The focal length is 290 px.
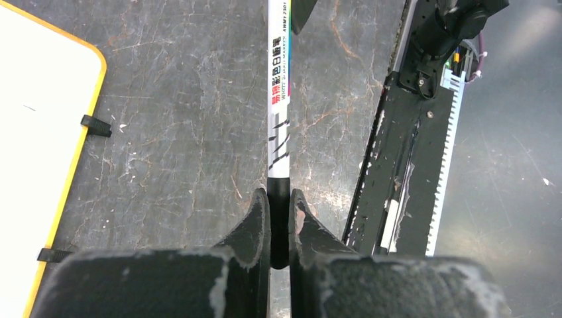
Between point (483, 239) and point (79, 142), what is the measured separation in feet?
1.851

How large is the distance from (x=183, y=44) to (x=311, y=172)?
0.881 ft

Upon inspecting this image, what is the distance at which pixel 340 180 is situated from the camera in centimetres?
41.2

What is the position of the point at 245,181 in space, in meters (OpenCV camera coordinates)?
(-0.054, 0.030, 0.389)

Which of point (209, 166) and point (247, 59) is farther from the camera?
point (247, 59)

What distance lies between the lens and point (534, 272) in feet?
1.379

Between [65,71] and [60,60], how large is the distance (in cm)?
1.3

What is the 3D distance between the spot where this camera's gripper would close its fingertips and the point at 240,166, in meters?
0.251

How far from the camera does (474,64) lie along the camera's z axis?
504mm

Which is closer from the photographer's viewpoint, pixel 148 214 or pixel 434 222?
pixel 148 214

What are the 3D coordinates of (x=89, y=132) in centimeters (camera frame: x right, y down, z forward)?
(-25.2, -3.5, 36.5)

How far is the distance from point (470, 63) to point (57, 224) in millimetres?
661

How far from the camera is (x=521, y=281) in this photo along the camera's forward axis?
413 millimetres

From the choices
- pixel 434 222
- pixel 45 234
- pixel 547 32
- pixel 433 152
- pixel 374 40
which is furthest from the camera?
pixel 547 32

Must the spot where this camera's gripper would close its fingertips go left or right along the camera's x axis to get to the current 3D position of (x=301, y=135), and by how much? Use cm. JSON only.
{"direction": "right", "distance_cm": 2.6}

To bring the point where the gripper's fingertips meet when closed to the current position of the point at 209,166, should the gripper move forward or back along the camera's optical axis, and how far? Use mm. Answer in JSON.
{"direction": "forward", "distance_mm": 237}

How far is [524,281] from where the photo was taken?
41.4cm

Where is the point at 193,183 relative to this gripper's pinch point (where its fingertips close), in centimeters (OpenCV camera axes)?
(-11.9, 1.3, 22.8)

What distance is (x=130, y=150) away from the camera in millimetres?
375

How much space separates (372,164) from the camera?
0.426 meters

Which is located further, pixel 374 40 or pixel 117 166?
pixel 374 40

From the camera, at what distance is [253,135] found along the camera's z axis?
0.407 metres

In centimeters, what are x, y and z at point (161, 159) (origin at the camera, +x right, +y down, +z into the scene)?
(-16.4, 0.0, 37.8)

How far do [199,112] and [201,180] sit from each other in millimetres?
98

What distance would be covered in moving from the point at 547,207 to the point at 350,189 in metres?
0.328

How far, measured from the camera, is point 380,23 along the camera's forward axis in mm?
496

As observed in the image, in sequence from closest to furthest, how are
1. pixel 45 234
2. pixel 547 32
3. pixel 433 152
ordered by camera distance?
pixel 45 234 < pixel 433 152 < pixel 547 32
